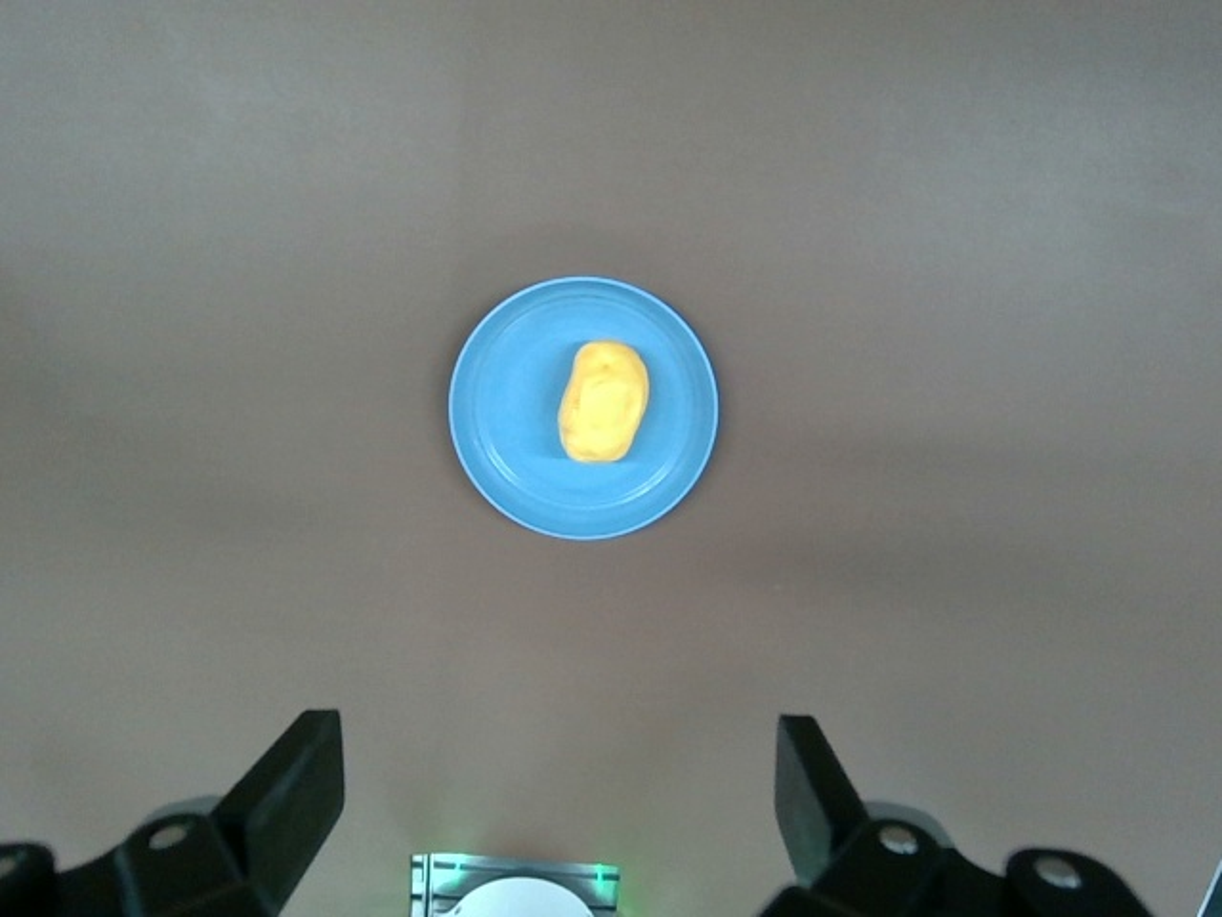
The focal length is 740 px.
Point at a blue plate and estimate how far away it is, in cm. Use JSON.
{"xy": [516, 362], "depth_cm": 54.8}
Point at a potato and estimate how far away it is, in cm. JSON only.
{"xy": [604, 400], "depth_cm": 50.8}
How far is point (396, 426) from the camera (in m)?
0.568
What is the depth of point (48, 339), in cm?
54.7
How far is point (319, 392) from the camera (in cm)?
56.0
